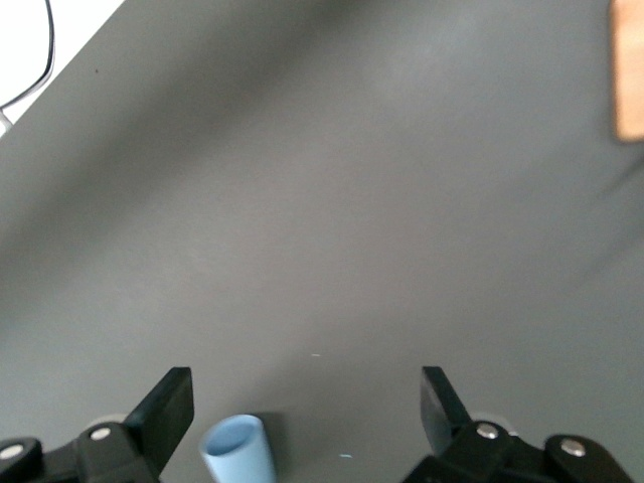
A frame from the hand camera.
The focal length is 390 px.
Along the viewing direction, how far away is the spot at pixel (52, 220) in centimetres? 53.5cm
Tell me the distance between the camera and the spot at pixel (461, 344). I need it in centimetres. 50.1cm
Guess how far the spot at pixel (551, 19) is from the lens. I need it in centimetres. 43.1cm
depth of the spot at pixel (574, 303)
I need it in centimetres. 47.7cm
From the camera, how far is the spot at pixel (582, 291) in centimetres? 47.4cm
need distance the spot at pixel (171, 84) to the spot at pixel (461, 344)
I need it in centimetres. 49.7cm
